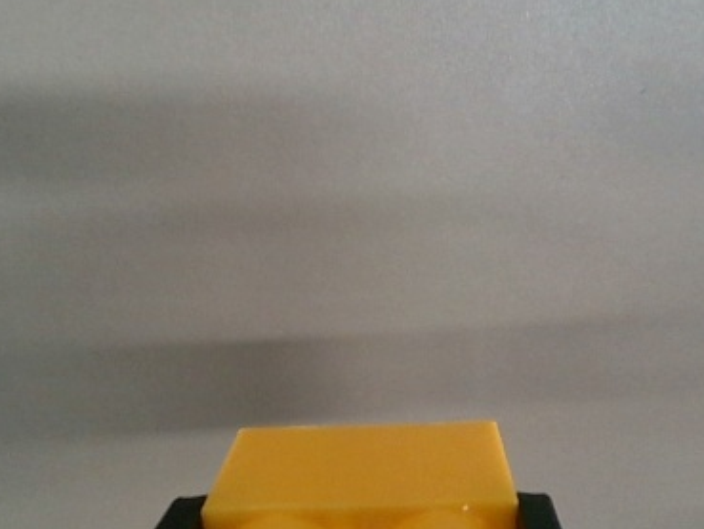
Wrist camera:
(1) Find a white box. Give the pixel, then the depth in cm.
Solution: This photo doesn't show any white box.
(2) At which pixel can you see a yellow block, and how far away, in cm?
Solution: (363, 497), 15.0 centimetres
